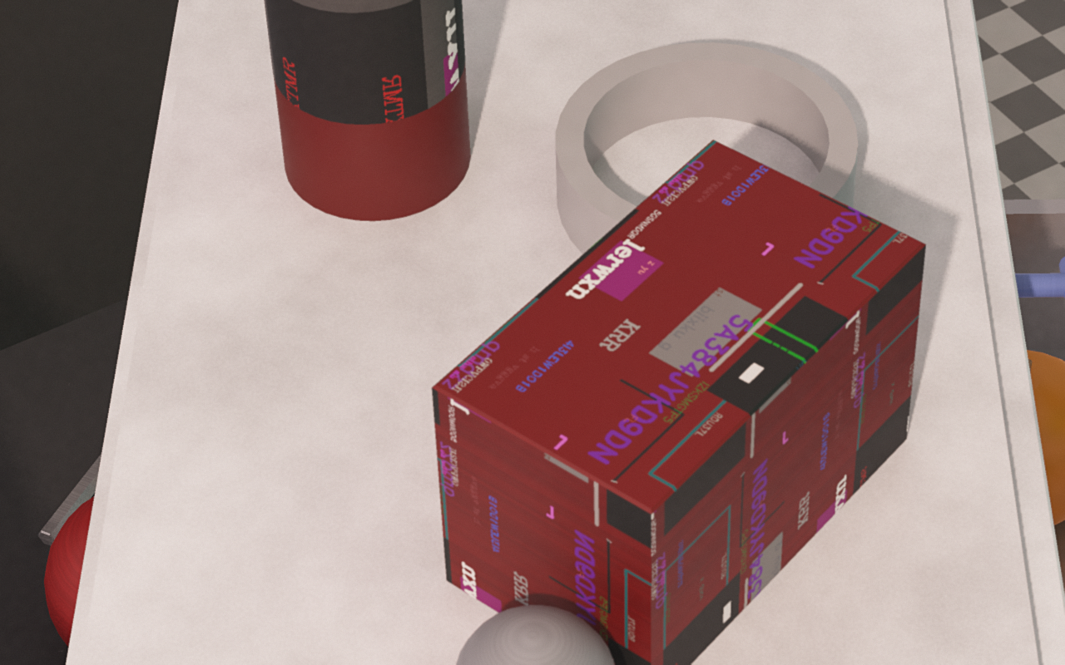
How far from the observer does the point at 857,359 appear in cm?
74.1

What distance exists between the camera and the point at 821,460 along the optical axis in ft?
2.469

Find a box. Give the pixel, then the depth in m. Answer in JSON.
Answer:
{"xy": [680, 408], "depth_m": 0.702}

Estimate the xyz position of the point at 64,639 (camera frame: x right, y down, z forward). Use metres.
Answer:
(-0.190, 0.125, 1.125)

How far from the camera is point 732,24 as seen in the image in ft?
3.069

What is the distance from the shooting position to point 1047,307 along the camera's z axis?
1.094 m

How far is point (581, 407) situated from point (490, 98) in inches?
9.10

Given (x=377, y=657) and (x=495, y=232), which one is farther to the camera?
(x=495, y=232)

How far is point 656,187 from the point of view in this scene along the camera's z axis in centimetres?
87.9

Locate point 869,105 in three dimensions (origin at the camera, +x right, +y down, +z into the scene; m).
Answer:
(0.110, -0.074, 0.904)

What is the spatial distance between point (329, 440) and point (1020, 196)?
195.3 centimetres

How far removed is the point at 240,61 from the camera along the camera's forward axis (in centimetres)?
92.9

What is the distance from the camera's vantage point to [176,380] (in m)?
0.824

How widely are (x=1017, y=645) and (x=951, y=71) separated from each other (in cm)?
24.1

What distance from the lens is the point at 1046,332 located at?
110.3cm

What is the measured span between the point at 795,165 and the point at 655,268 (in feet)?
0.519

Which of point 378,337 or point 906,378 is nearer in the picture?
point 906,378

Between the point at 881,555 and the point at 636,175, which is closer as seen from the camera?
the point at 881,555
